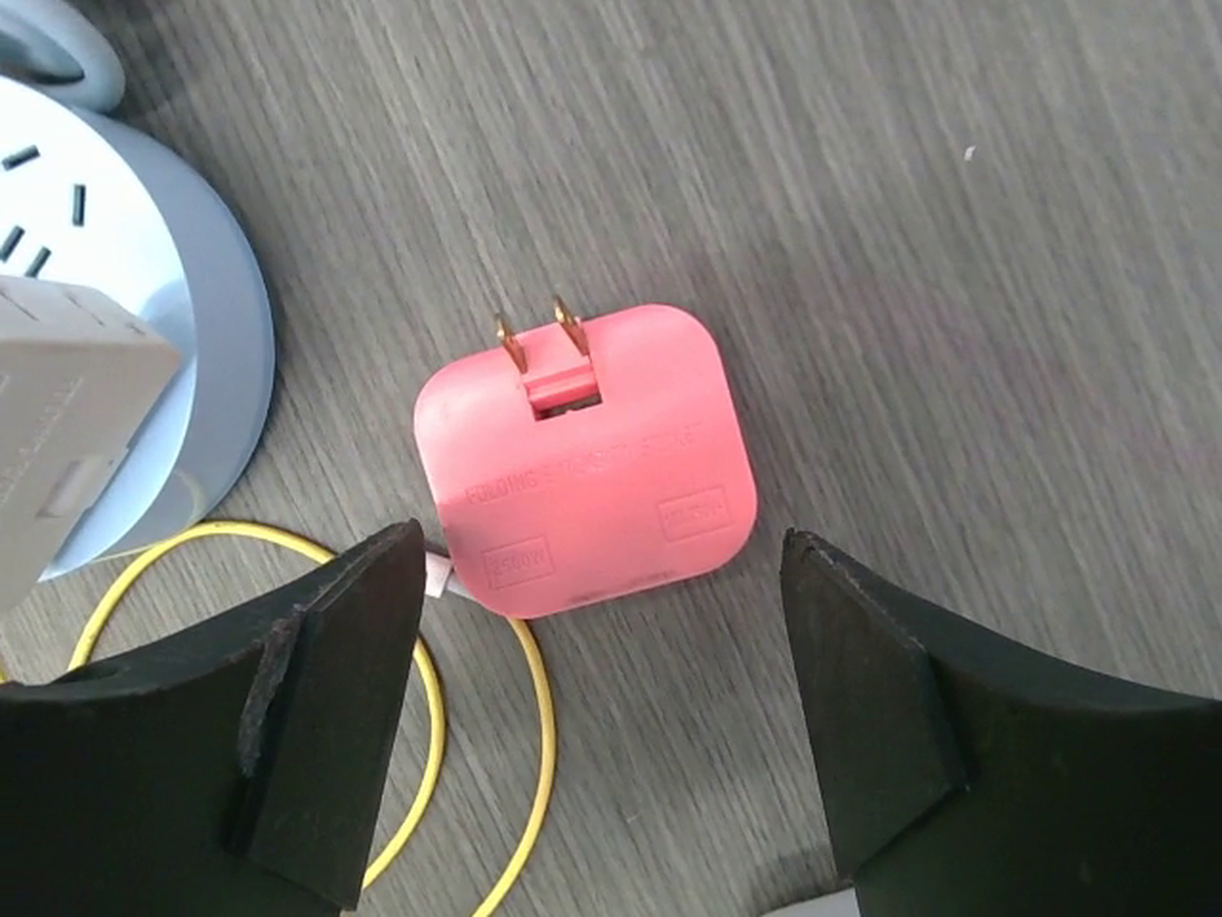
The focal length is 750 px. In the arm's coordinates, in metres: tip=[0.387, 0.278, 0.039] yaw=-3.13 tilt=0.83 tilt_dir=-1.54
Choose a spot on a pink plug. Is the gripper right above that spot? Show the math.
Pink plug: pixel (583, 459)
Where the gripper would land: (600, 547)
Error right in the picture ≈ -0.003 m
Error up in the picture ≈ 0.017 m
Picture right, in the arm's axes = (cos(yaw), sin(yaw)) = (cos(-3.13), sin(-3.13)) = (-1.000, -0.012)
Picture up, in the arm's axes = (-sin(yaw), cos(yaw)) = (0.012, -1.000)
Move = error right × picture right + error up × picture up = -0.003 × (-1.000, -0.012) + 0.017 × (0.012, -1.000) = (0.003, -0.017) m
Target = tip + move = (0.387, 0.278) + (0.003, -0.017) = (0.390, 0.261) m
Length of the move = √(0.003² + (-0.017)²) = 0.017 m
Lined up (within 0.02 m)? 0.017 < 0.02, so yes
